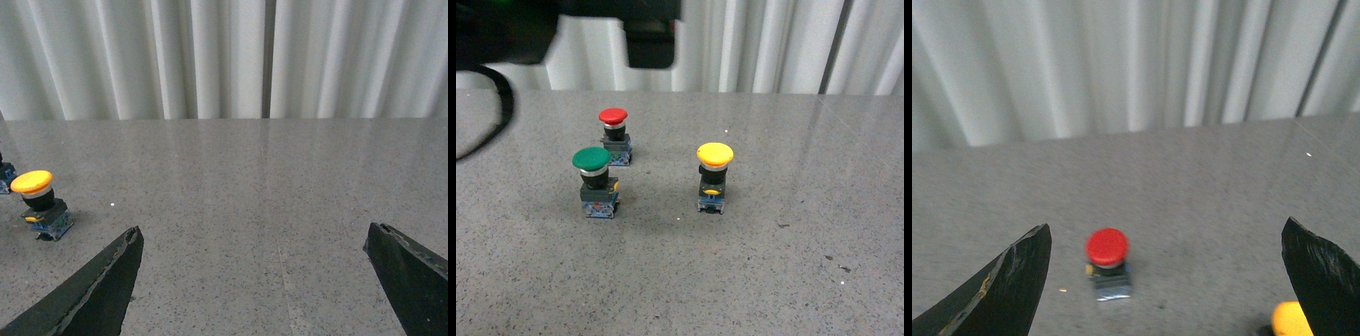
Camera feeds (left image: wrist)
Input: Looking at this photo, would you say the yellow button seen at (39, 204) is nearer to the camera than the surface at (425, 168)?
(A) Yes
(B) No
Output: A
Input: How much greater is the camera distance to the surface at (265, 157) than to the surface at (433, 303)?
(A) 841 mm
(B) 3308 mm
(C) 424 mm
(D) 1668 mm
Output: C
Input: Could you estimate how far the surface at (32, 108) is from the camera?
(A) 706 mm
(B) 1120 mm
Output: A
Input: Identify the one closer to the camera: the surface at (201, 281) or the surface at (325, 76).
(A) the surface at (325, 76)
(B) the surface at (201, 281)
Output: B
